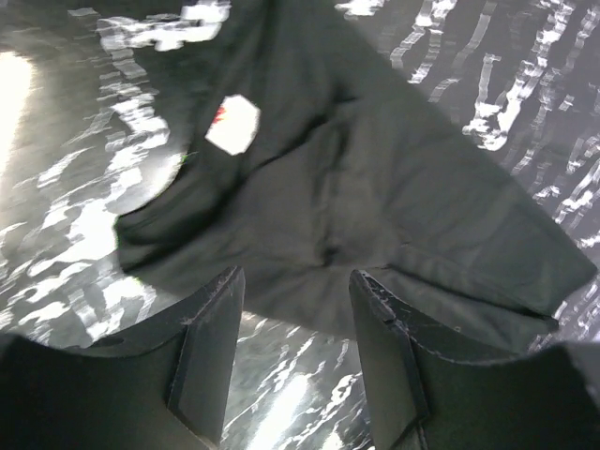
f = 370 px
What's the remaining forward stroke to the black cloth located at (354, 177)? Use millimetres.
144 mm
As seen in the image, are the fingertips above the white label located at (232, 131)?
no
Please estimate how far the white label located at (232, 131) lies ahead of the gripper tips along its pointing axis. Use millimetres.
126 mm
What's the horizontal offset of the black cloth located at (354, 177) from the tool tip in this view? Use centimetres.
4.5 cm to the right
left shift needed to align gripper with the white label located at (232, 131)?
yes
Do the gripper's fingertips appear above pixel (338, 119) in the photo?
no
